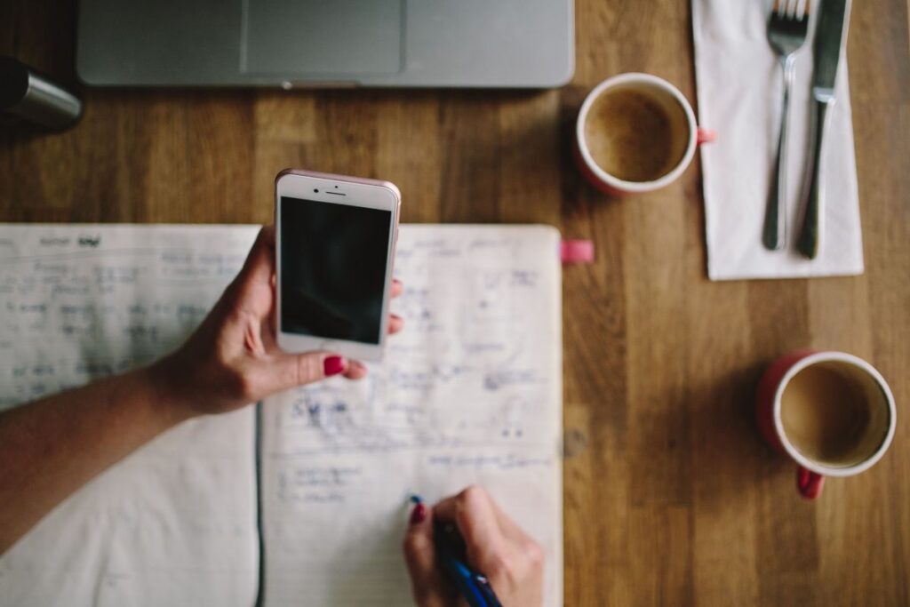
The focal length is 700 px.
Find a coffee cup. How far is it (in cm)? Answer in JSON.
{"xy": [826, 414], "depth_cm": 44.9}
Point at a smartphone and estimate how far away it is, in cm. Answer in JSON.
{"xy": [335, 261], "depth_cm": 40.0}
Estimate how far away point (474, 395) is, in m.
0.464
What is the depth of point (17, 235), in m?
0.471
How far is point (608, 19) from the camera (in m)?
0.488
